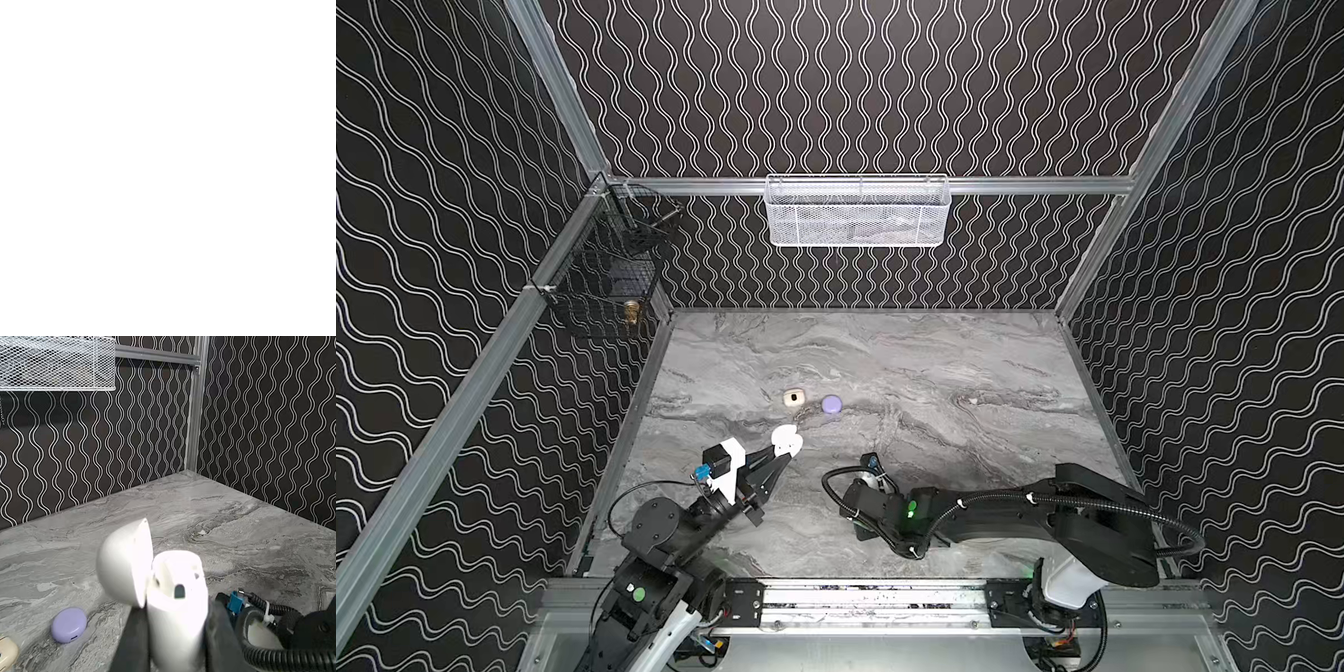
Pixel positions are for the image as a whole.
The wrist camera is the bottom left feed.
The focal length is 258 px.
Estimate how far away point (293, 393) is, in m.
0.768
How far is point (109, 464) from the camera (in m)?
0.819
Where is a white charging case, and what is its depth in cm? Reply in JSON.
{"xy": [178, 638], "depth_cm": 7.8}
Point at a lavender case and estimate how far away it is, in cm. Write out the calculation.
Location: (69, 625)
Opposite edges: (58, 614), (80, 635)
Span in the image = sqrt((80 - 58)**2 + (635 - 614)**2) = 30 px
Real span ~ 4.7 cm
Distance from the camera = focal length * real span / span in the image = 258 * 4.7 / 30 = 40.4 cm
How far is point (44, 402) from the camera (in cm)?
63.6
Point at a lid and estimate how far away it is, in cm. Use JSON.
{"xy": [127, 563], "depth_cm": 8.2}
